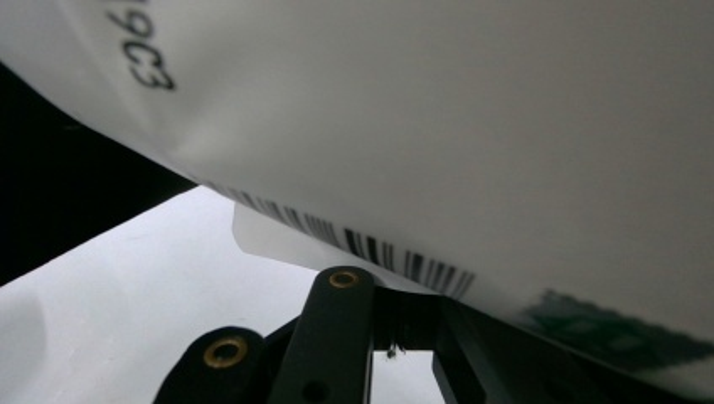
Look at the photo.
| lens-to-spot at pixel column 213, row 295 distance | 23.8 cm. |
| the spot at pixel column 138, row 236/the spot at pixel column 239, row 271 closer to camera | The spot at pixel column 239, row 271. |
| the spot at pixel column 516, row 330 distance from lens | 6.4 cm. |
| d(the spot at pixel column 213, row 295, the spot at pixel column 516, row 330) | 21.6 cm. |
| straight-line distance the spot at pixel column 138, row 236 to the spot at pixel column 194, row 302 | 11.3 cm. |
